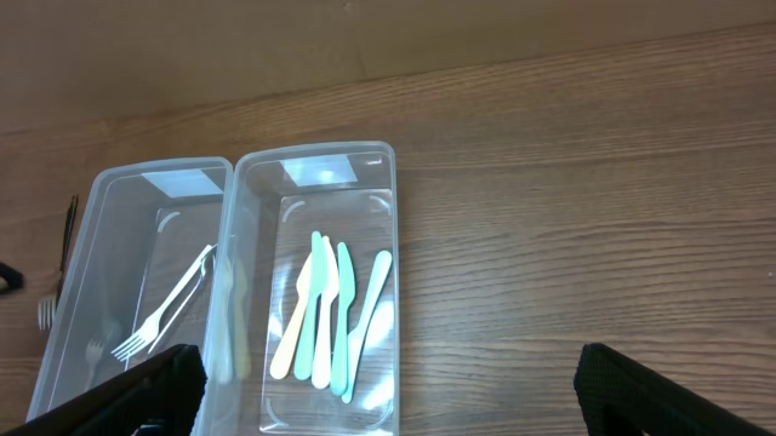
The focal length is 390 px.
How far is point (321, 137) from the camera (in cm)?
56.9
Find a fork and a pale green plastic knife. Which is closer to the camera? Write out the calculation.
Fork: at (147, 333), depth: about 49.8 cm
Pale green plastic knife: at (303, 363), depth: about 44.8 cm
Depths: 44.8 < 49.8
Closer to the camera: pale green plastic knife
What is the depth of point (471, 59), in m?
0.56
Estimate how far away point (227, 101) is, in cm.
62.5
